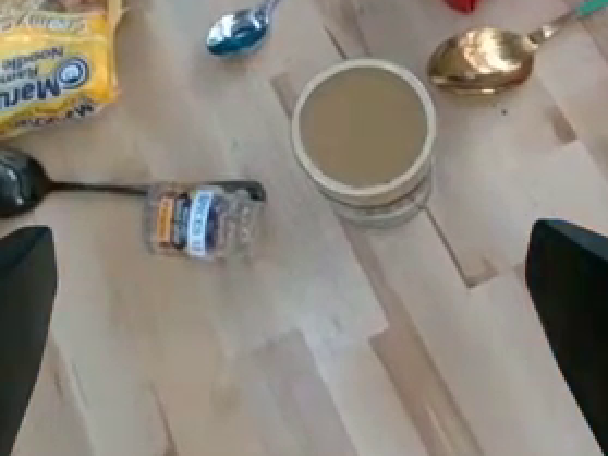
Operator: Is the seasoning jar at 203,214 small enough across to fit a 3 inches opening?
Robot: Yes
